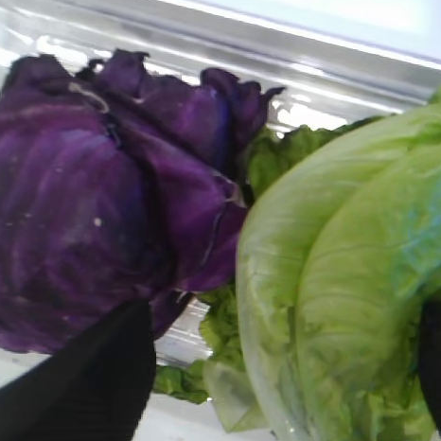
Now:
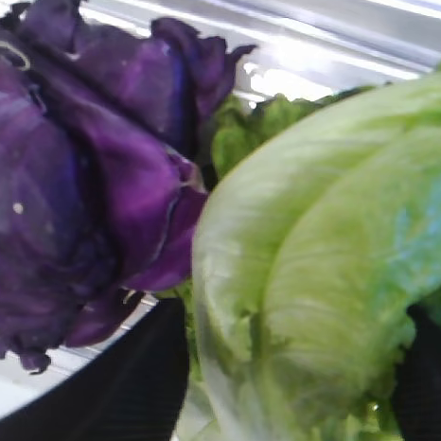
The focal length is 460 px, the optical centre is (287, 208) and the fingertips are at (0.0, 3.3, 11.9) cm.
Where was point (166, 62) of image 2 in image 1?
[213, 104]
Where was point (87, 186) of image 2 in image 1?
[150, 204]
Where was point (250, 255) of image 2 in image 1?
[286, 255]
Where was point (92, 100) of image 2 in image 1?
[155, 135]
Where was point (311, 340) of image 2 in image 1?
[341, 322]
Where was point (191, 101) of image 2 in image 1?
[233, 133]
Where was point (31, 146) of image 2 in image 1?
[108, 172]
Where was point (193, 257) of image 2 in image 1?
[238, 260]
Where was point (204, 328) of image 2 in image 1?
[248, 320]
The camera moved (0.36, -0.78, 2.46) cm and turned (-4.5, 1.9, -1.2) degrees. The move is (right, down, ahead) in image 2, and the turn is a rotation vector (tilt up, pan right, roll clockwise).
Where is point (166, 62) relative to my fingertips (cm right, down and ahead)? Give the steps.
In image 1: (213, 104)
Lens distortion: small
Corrected for the turn = (213, 104) rotated by (4.5, -1.9, 1.2) degrees = (198, 63)
Shift in x = 198 - 166 = 32 px
Pixels from centre = 198 - 287 = -89 px
Depth = (focal length * move right - pixels from centre * move ahead) / shift = (460 * 0.36 - (-89) * 2.46) / 32 = (165.6 - (-218.94)) / 32 = 384.54 / 32 = 12.0 cm
Right of the camera = (x - centre x) * depth / focal length = (166 - 287) * 12.0 / 460 = -3.2 cm
Down from the camera = (y - centre y) * depth / focal length = (62 - 208) * 12.0 / 460 = -3.8 cm
From the fingertips = (right, down, depth) - fingertips = (-3.2, -3.8, 12.0) - (0.0, 3.3, 11.9) = (-3.2, -7.1, 0.1) cm
If I closed now, would that point be between the fingertips? no
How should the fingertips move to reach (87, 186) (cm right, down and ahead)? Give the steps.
In image 1: (150, 204)
Lens distortion: small
Corrected for the turn = (150, 204) rotated by (4.5, -1.9, 1.2) degrees = (133, 164)
Shift in x = 133 - 87 = 46 px
Pixels from centre = 133 - 287 = -154 px
Depth = (focal length * move right - pixels from centre * move ahead) / shift = (460 * 0.36 - (-154) * 2.46) / 46 = (165.6 - (-378.84)) / 46 = 544.44 / 46 = 11.8 cm
Right of the camera = (x - centre x) * depth / focal length = (87 - 287) * 11.8 / 460 = -5.1 cm
Down from the camera = (y - centre y) * depth / focal length = (186 - 208) * 11.8 / 460 = -0.6 cm
From the fingertips = (right, down, depth) - fingertips = (-5.1, -0.6, 11.8) - (0.0, 3.3, 11.9) = (-5.1, -3.9, -0.1) cm
If I closed now, would that point be between the fingertips? no
